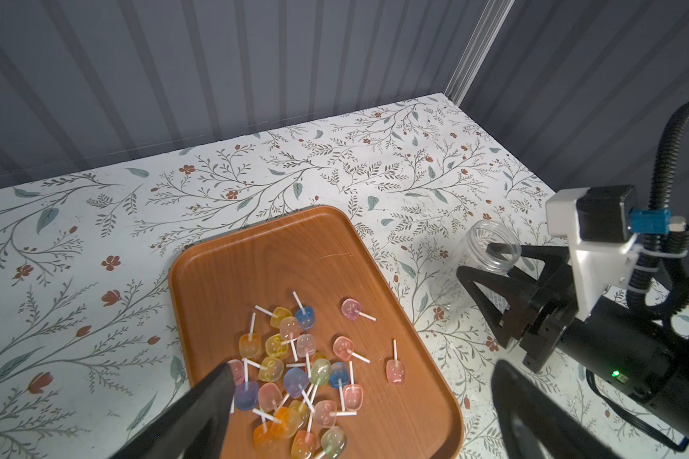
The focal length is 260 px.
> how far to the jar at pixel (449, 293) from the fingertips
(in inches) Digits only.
11.5
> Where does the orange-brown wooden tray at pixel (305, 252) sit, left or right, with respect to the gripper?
left
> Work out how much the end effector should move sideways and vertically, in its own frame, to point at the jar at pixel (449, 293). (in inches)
right: 4.8 and down: 5.9
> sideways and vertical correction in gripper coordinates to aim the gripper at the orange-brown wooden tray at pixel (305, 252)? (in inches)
left: 2.8 and down: 3.6
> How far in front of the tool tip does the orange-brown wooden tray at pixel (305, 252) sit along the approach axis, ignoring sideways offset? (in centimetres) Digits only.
22.6
